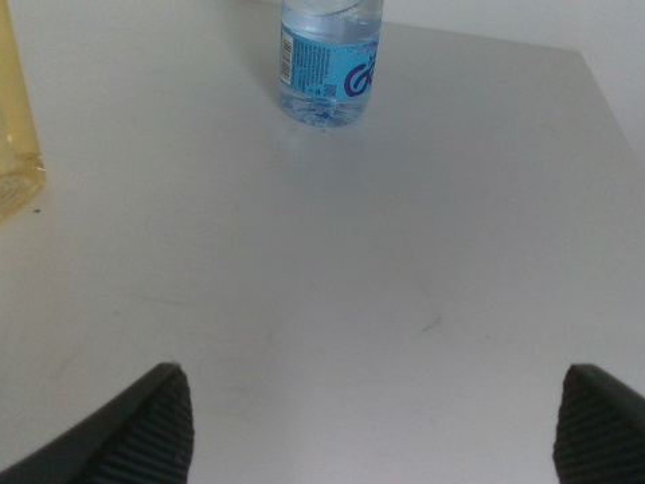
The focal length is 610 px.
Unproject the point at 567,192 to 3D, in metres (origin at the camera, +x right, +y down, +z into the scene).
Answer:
(0.165, -0.033, 0.406)

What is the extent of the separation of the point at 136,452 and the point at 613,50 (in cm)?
62.8

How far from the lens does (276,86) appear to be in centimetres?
47.8

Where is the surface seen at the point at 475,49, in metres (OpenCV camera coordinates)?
(0.149, -0.188, 0.591)

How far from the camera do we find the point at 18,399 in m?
0.241

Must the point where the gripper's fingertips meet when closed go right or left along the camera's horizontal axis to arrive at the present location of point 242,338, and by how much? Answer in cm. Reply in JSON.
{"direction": "left", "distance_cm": 4.7}

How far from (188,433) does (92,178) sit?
0.278 m

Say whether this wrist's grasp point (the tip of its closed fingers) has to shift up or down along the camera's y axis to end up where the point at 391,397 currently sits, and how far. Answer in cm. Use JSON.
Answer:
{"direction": "down", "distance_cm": 3.4}

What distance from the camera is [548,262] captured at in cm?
34.5

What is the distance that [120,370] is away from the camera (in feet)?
0.845

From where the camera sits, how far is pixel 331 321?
291 mm

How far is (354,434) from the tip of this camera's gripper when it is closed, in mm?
134

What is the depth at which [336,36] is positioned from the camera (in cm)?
38.0

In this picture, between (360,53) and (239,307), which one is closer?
(239,307)

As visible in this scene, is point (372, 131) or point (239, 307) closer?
point (239, 307)

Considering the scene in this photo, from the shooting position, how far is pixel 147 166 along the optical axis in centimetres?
37.6

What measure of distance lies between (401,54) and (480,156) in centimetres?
17.2

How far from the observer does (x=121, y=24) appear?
54.4 cm

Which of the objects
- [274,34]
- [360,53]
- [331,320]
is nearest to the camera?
[331,320]

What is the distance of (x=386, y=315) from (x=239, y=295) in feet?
0.239

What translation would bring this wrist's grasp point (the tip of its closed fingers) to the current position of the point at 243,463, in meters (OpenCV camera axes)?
(-0.040, 0.051, 0.112)

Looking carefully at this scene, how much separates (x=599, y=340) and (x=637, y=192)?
0.162 meters

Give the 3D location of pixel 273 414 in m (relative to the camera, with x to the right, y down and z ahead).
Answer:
(-0.020, 0.070, 0.248)

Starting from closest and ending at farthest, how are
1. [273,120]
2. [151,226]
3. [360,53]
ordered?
[151,226] → [360,53] → [273,120]

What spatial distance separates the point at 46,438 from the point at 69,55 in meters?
0.348

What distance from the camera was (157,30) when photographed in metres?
0.540

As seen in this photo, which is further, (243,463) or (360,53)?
(360,53)
